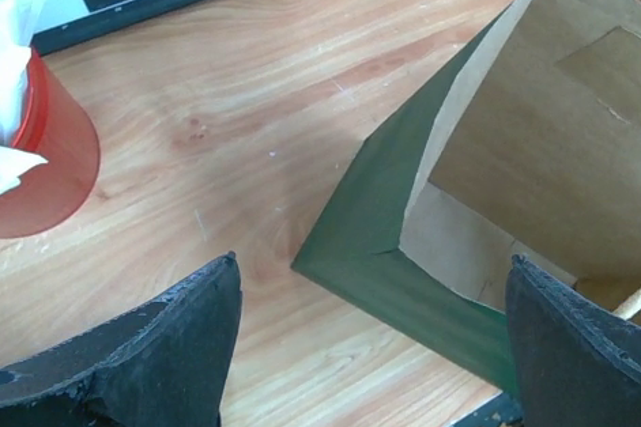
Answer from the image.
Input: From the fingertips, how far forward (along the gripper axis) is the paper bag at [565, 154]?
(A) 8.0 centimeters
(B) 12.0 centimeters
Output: (B) 12.0 centimeters
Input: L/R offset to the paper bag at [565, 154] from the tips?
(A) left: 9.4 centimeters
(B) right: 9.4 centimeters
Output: (B) right: 9.4 centimeters
